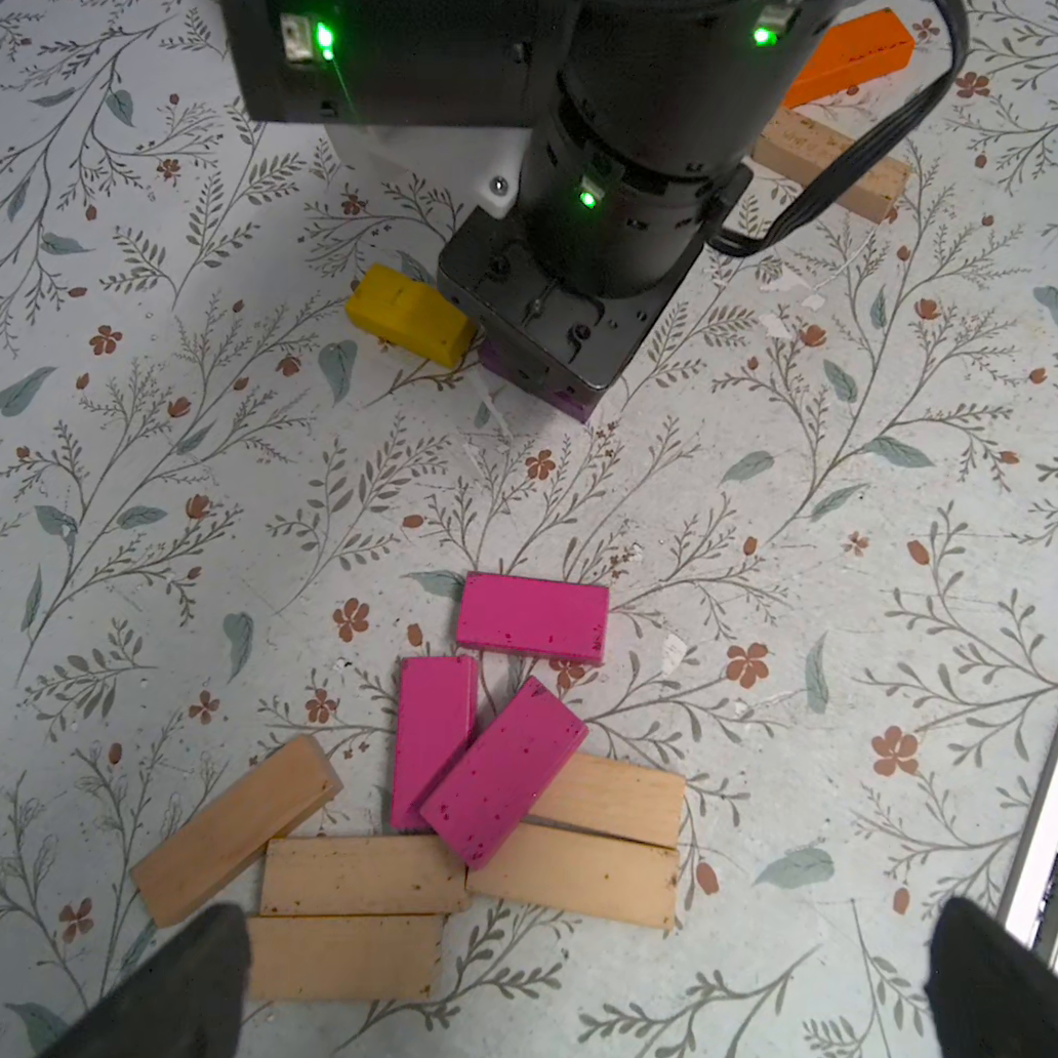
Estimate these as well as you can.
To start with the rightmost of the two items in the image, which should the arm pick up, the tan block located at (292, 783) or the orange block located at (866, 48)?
the orange block

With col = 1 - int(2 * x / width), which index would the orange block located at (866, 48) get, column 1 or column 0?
column 0

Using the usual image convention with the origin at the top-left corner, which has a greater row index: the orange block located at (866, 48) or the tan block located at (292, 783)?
the tan block

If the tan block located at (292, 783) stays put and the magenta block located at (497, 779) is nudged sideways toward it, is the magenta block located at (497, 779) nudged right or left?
left

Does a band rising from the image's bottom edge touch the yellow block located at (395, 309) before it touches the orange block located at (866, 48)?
yes

